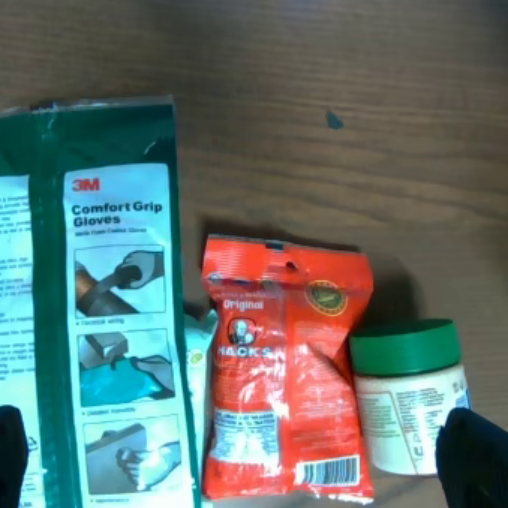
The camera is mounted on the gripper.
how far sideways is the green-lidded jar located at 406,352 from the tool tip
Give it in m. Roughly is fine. 0.10m right.
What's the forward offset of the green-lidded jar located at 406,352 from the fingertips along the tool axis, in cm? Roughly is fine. Roughly 16cm.
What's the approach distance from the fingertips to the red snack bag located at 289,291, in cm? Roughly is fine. Roughly 19cm.
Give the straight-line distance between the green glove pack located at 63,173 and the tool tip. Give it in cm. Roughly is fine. Roughly 23cm.
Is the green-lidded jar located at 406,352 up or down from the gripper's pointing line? Down.
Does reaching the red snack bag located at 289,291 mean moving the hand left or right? Right.
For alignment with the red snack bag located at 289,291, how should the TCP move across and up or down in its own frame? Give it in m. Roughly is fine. 0.04m right and 0.08m down.
